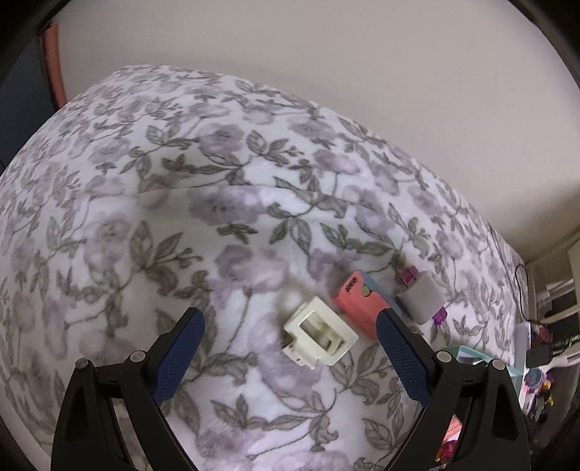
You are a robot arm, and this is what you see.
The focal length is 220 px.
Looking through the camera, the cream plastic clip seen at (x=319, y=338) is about seventeen centimetres away.
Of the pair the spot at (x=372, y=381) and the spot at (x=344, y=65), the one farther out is the spot at (x=344, y=65).
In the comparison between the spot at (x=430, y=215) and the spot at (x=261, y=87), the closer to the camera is the spot at (x=430, y=215).
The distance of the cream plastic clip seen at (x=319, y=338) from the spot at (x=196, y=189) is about eighteen centimetres.
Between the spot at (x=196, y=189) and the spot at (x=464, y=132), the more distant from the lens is the spot at (x=464, y=132).
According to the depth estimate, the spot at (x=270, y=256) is twenty-one centimetres from the camera.
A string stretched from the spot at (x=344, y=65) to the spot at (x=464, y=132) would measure twenty-five centimetres.
